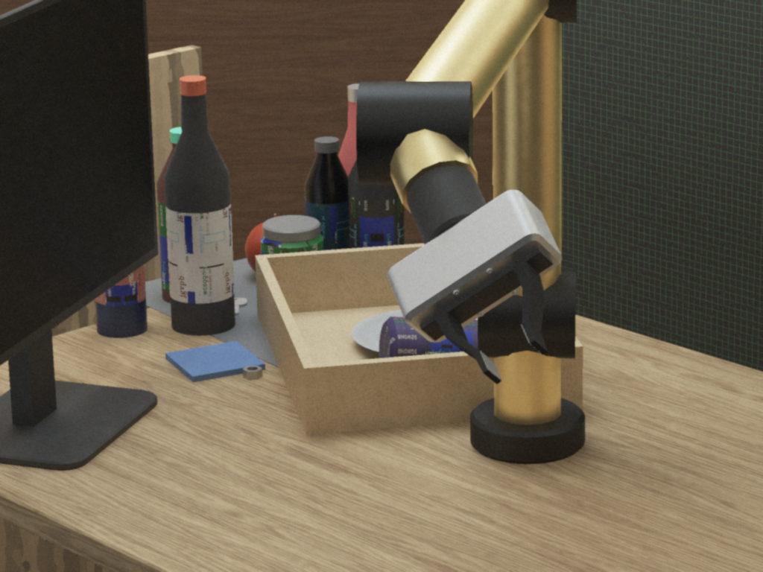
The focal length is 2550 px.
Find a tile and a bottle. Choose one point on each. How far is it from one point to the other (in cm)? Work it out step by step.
Tile: at (213, 361), depth ≈ 288.7 cm
Bottle: at (199, 223), depth ≈ 295.0 cm
Difference in the image plane ≈ 15.9 cm
Depth difference = 295.0 - 288.7 = 6.3 cm
Total distance = √(difference in the image plane² + depth difference²) = √(15.9² + 6.3²) = 17.1 cm
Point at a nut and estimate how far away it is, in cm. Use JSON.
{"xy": [252, 372], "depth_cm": 284.7}
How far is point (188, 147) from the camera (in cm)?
294.0
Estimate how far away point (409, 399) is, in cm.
269.5
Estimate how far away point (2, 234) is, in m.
2.57
